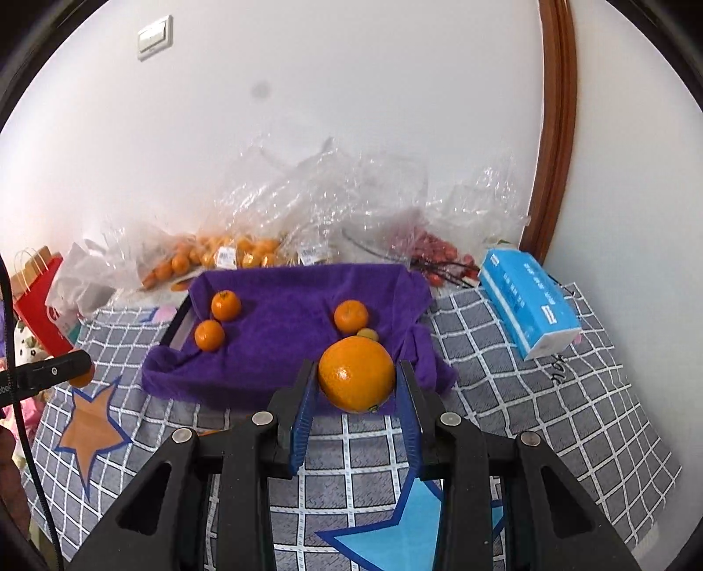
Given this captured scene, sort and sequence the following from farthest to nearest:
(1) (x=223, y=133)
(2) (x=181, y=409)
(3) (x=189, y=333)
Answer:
1. (1) (x=223, y=133)
2. (3) (x=189, y=333)
3. (2) (x=181, y=409)

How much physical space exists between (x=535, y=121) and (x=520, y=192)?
17.0 cm

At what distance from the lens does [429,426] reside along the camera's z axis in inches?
2.95

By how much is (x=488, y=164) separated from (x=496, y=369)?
1.338 feet

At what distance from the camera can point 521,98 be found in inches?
13.88

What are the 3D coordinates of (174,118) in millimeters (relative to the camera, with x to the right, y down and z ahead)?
(-354, -350, 347)

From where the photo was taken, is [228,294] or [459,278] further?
[459,278]

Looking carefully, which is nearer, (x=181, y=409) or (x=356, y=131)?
(x=181, y=409)

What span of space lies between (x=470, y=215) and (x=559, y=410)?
0.342m

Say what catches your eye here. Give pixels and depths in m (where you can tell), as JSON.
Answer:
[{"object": "towel", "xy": [298, 343], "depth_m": 0.322}, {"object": "small fruit", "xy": [367, 334]}, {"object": "checked blanket", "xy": [548, 417], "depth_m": 0.220}, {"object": "paper bag", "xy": [37, 289]}, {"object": "tissue pack", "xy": [530, 301], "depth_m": 0.278}]

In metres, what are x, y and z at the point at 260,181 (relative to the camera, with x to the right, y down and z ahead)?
(-0.162, -0.199, 0.406)

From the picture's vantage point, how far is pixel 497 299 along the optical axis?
1.105ft

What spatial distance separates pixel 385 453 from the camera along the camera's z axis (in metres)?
0.222

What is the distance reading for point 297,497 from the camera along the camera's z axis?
189mm

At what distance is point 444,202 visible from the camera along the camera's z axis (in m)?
0.457

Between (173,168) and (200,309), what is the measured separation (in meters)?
0.327

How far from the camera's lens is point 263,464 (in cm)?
6.3

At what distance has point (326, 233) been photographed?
393 mm
